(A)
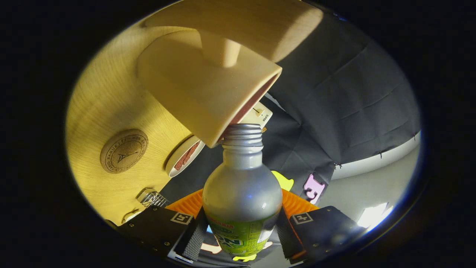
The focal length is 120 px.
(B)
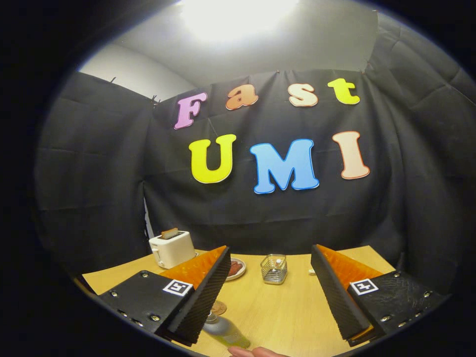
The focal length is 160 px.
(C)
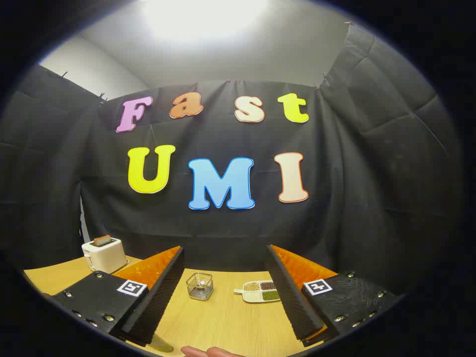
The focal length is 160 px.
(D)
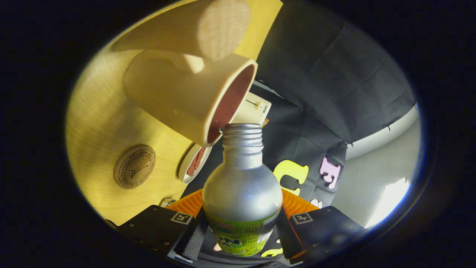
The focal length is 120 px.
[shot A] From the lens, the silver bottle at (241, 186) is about 7 centimetres away.
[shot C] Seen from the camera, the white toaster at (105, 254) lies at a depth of 42 centimetres.
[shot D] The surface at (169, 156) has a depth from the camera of 21 centimetres.
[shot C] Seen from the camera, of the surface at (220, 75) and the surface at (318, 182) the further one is the surface at (220, 75).
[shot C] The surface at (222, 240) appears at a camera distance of 73 centimetres.
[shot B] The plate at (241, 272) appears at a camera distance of 49 centimetres.
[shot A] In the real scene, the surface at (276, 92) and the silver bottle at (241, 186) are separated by 96 centimetres, point to point.
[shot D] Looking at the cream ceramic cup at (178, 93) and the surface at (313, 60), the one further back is the surface at (313, 60).
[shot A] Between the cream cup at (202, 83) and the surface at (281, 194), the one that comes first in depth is the cream cup at (202, 83).
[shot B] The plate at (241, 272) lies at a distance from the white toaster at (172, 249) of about 31 centimetres.
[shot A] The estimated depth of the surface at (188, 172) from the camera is 58 centimetres.
